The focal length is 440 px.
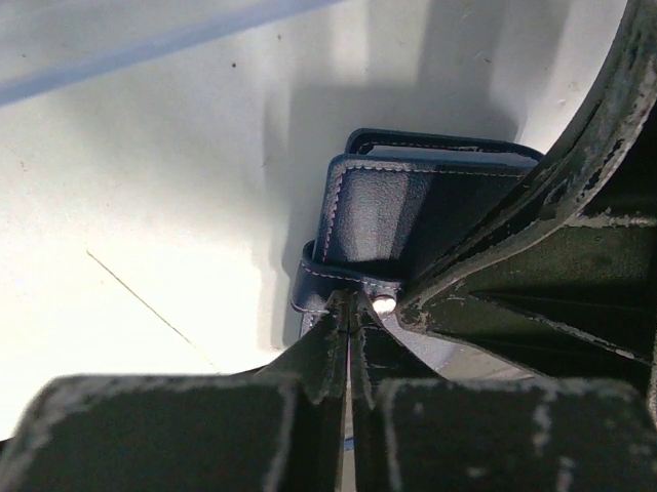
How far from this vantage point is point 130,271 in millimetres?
137

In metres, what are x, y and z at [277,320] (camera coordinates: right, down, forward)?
(-0.019, 0.028, 0.168)

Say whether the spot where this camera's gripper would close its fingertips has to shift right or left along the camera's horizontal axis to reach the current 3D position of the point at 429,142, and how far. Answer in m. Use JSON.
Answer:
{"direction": "right", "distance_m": 0.025}

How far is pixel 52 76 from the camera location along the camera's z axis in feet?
0.333

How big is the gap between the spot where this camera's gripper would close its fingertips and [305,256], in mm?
22

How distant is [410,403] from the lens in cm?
3.3

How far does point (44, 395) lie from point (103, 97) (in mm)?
90

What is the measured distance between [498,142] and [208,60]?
9.4 centimetres

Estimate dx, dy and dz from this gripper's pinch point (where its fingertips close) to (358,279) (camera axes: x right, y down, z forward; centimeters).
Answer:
(0.3, -0.8, -0.3)

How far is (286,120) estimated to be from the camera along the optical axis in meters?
0.123

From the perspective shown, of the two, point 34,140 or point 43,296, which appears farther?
point 43,296

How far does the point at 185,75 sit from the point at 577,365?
0.131m

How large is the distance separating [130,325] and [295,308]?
0.054 metres

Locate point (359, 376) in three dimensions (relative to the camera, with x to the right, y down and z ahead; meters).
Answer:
(0.006, 0.024, 0.080)

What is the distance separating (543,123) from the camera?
15.0 centimetres

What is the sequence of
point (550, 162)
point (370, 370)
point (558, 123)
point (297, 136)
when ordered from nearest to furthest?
point (370, 370)
point (550, 162)
point (297, 136)
point (558, 123)

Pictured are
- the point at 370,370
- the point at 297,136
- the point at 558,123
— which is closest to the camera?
the point at 370,370

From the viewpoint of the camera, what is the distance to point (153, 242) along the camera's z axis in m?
0.134

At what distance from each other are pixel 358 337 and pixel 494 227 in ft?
0.155

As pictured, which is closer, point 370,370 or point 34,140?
point 370,370

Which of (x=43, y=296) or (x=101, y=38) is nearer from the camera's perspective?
(x=101, y=38)

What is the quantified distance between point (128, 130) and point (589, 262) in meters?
0.118

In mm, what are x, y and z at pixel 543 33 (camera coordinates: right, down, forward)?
(65, -65, 130)

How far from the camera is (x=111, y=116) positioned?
110 mm

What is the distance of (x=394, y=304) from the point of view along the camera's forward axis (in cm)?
15.2

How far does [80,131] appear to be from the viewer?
110 mm

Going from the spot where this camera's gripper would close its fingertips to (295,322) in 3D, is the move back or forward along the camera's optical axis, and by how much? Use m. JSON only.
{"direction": "forward", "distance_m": 0.023}
